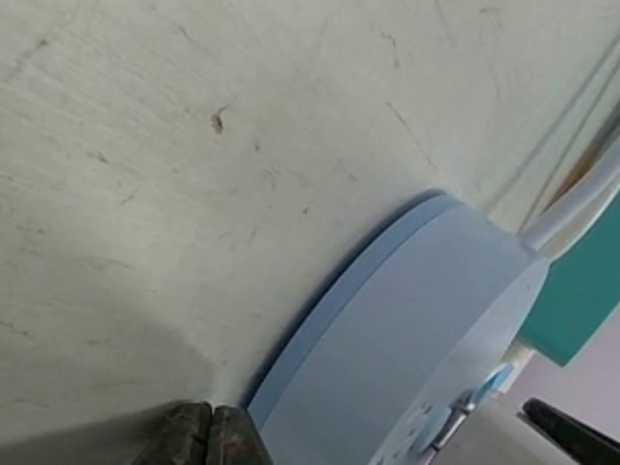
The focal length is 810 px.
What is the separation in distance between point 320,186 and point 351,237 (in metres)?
0.029

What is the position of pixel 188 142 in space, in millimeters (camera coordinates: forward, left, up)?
(98, 15, 11)

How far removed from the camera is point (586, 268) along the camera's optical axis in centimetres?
34.0

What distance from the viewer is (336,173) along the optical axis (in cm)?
14.1

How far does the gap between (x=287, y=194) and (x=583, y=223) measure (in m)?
0.211

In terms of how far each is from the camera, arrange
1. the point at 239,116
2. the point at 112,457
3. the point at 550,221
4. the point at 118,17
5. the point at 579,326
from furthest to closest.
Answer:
the point at 579,326 → the point at 550,221 → the point at 112,457 → the point at 239,116 → the point at 118,17

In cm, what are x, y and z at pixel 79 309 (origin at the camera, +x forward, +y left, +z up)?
(9.7, 2.8, -0.9)

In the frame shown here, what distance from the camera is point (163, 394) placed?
13.2 centimetres

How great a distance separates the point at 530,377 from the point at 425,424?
0.698 metres

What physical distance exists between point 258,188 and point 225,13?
0.034 m

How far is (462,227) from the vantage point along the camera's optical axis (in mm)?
182

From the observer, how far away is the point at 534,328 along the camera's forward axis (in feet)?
1.129

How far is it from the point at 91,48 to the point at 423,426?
0.134 meters

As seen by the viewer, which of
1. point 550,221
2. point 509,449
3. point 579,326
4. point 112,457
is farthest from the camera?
point 579,326

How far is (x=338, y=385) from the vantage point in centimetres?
15.9

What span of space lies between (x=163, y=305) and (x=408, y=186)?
7.8 centimetres

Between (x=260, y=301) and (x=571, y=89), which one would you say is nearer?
(x=260, y=301)

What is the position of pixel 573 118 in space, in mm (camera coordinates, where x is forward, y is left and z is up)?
(283, -87, 37)

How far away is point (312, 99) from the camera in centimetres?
11.9

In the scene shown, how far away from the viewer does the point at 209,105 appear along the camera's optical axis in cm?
9.8

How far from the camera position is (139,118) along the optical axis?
88 mm

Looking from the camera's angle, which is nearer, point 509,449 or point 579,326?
point 509,449

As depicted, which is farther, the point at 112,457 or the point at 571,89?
the point at 571,89
